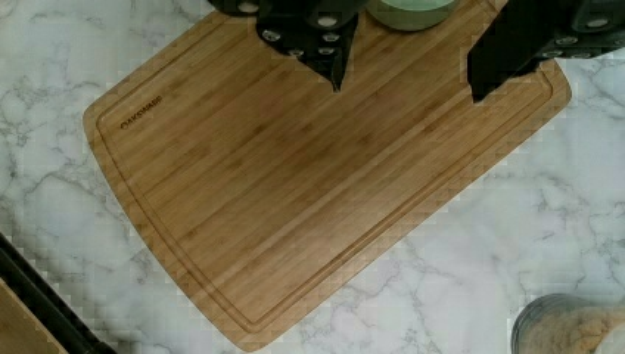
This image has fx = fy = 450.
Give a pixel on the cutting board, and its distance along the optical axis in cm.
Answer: column 295, row 192, 43.9cm
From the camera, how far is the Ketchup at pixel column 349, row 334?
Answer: I can't find the Ketchup in this picture.
